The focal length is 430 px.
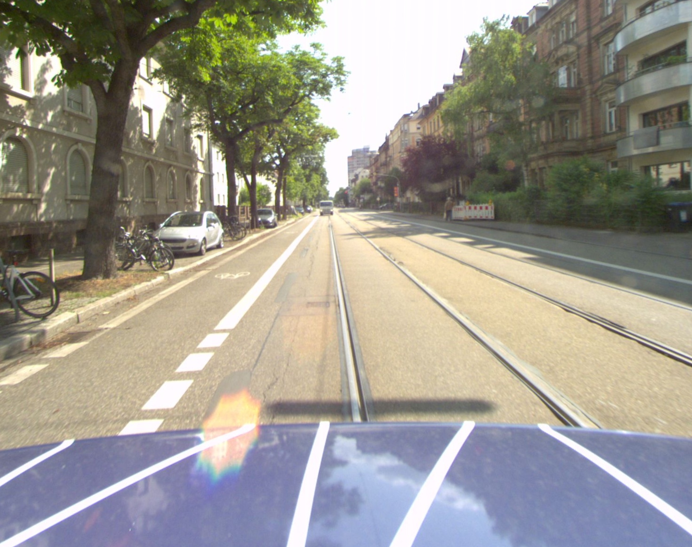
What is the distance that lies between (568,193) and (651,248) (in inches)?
323

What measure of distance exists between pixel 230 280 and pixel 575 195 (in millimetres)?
16794

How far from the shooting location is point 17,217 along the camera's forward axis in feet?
38.2

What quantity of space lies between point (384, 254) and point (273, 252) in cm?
418

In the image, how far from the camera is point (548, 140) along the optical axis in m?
29.2

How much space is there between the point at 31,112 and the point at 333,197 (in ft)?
180

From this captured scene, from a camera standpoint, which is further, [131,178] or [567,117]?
[567,117]

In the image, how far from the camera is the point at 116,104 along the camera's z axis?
7.87 m

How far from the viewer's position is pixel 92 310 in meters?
6.93

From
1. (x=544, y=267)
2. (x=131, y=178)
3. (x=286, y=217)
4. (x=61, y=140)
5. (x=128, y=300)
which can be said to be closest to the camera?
(x=128, y=300)

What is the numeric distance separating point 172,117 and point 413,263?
18704mm

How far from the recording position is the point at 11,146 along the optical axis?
11251 mm

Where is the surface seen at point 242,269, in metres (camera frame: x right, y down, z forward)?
(-2.85, -0.15, 11.62)

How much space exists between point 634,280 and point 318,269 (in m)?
6.71

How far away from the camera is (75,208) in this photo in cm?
1432

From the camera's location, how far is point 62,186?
44.3 feet

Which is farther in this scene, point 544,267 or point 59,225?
point 59,225

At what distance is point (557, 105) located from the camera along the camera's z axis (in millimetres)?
27369

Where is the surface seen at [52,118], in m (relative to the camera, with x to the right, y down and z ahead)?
(-9.51, -4.94, 12.74)

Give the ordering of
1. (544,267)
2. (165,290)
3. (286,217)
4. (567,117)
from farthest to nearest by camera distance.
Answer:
(286,217) → (567,117) → (544,267) → (165,290)

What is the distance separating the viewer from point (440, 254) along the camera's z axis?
13.1 m

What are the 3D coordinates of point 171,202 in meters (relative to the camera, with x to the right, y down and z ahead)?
(-9.83, -3.94, 23.10)
